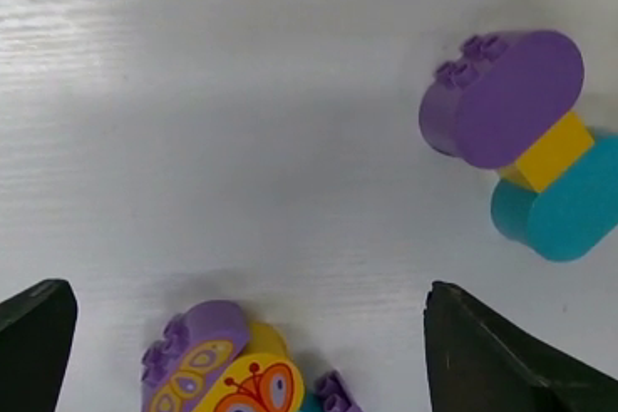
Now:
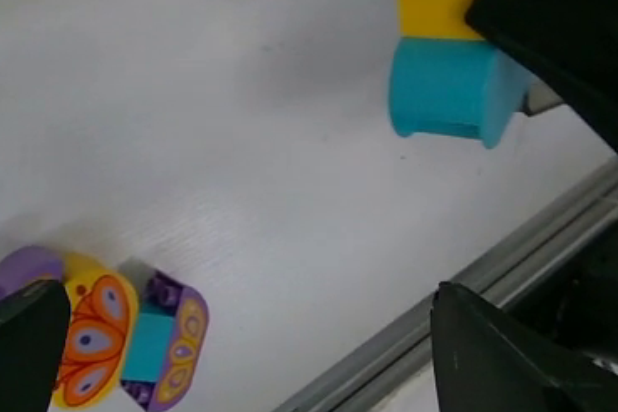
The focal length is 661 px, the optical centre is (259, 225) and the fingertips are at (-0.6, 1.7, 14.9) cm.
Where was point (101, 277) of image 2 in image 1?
[278, 363]
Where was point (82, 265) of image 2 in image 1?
[265, 342]
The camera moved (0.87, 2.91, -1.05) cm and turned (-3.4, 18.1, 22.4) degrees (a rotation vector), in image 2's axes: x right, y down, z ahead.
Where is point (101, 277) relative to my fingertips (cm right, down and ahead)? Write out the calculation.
Same point in image 1: (278, 363)
Lens distortion: small
Without the rotation = (278, 363) rotated by (3.4, -18.1, -22.4) degrees = (116, 350)
Disparity in y = 350 - 277 = 73 px
Pixels from centre = 350 - 225 = 125 px
Depth = (focal length * move down - pixels from centre * move ahead) / disparity = (661 * 2.91 - 125 * (-1.05)) / 73 = (1923.51 - (-131.25)) / 73 = 2054.76 / 73 = 28.1 cm
Right of the camera = (x - centre x) * depth / focal length = (101 - 259) * 28.1 / 661 = -6.7 cm
Down from the camera = (y - centre y) * depth / focal length = (277 - 225) * 28.1 / 661 = 2.2 cm
Offset = (right, down, depth) - fingertips = (-6.7, 2.2, 28.1) - (-0.6, 1.7, 14.9) = (-6.1, 0.5, 13.2) cm
Between the fingers? no
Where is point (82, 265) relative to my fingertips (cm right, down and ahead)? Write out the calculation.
Same point in image 1: (265, 342)
Lens distortion: small
Without the rotation = (265, 342) rotated by (3.4, -18.1, -22.4) degrees = (95, 336)
Disparity in y = 336 - 265 = 71 px
Pixels from centre = 336 - 225 = 111 px
Depth = (focal length * move down - pixels from centre * move ahead) / disparity = (661 * 2.91 - 111 * (-1.05)) / 71 = (1923.51 - (-116.55)) / 71 = 2040.06 / 71 = 28.7 cm
Right of the camera = (x - centre x) * depth / focal length = (82 - 259) * 28.7 / 661 = -7.7 cm
Down from the camera = (y - centre y) * depth / focal length = (265 - 225) * 28.7 / 661 = 1.7 cm
Offset = (right, down, depth) - fingertips = (-7.7, 1.7, 28.7) - (-0.6, 1.7, 14.9) = (-7.1, 0.0, 13.8) cm
Between the fingers? no
